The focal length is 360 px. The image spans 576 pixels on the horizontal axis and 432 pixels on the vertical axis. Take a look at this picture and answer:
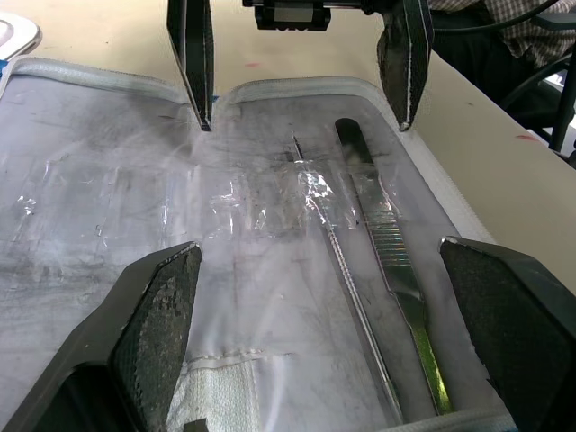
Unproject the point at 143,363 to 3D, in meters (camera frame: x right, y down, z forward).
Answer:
(-0.026, 0.027, 0.063)

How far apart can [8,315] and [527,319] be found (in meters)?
0.12

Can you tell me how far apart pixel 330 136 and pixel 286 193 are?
4.1 cm

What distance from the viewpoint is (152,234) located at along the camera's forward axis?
0.11m

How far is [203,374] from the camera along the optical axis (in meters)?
0.09

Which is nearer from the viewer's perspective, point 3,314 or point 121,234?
point 3,314

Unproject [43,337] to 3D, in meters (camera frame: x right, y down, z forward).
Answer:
(-0.061, 0.031, 0.087)

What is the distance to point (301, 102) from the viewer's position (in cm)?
17.3

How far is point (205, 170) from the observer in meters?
0.14

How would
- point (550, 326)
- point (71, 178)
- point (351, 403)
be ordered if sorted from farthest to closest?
point (71, 178), point (351, 403), point (550, 326)

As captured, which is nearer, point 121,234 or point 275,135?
point 121,234

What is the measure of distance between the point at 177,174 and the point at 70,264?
4.9cm

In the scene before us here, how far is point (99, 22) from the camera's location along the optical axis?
10.37 inches

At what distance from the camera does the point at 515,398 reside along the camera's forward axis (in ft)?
0.23

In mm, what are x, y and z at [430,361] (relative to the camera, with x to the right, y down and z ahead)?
(37, 38, 89)

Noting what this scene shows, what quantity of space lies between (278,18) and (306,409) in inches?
5.73

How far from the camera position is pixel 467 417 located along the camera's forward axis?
7.7cm

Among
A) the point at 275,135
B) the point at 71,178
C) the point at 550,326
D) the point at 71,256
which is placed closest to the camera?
the point at 550,326

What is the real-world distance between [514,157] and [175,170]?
150 mm

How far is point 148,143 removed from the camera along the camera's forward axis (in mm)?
146

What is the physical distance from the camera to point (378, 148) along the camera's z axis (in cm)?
15.0

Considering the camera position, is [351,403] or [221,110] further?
[221,110]
